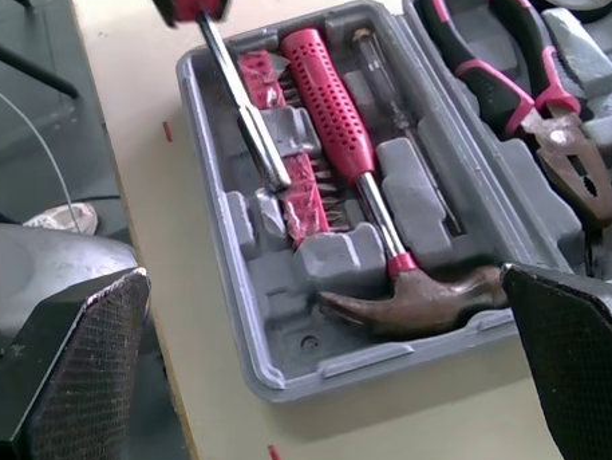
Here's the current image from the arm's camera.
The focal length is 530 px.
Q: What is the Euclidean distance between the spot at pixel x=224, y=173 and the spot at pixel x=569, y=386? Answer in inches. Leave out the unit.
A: 8.0
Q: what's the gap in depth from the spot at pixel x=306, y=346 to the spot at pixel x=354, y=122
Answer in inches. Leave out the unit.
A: 1.6
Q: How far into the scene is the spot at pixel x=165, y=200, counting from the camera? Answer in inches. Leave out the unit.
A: 10.5
